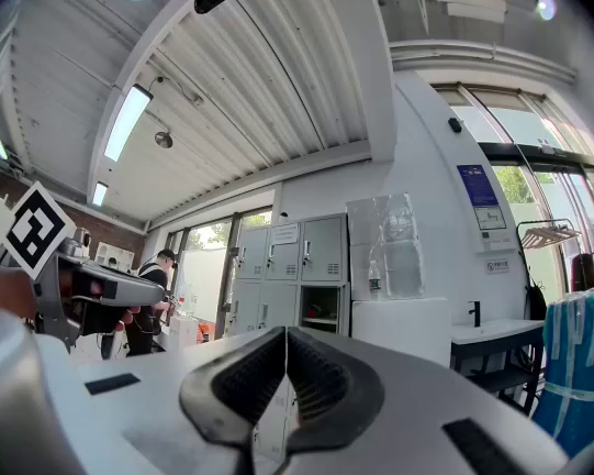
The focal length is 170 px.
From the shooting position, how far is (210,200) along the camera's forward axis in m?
2.473

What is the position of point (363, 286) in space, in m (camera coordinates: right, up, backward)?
(0.394, -0.284, -0.917)

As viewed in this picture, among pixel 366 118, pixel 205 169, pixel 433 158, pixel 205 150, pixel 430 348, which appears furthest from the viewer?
pixel 205 169

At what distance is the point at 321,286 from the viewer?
0.977 m

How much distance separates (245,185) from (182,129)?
3.434 feet

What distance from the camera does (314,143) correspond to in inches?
69.30

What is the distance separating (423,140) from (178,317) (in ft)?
11.815

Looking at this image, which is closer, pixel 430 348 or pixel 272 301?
pixel 430 348

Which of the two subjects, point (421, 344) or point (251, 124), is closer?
point (421, 344)

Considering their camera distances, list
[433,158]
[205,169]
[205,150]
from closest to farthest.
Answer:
1. [433,158]
2. [205,150]
3. [205,169]

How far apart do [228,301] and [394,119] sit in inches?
110.51

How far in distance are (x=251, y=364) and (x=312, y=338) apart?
0.123ft

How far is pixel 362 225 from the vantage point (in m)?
1.048

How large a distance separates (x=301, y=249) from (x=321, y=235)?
16.1 centimetres

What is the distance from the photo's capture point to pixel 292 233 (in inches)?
47.02

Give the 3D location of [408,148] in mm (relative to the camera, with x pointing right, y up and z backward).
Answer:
(1206, 952, -1493)

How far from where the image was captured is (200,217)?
2.796 meters

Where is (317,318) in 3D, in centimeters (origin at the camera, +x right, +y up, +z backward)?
(13.7, -51.6, -99.5)

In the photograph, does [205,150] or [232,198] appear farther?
[232,198]

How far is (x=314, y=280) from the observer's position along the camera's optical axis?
1.003 metres

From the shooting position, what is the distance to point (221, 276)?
2326 millimetres

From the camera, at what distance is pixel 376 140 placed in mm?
1382

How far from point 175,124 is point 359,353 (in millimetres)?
2275
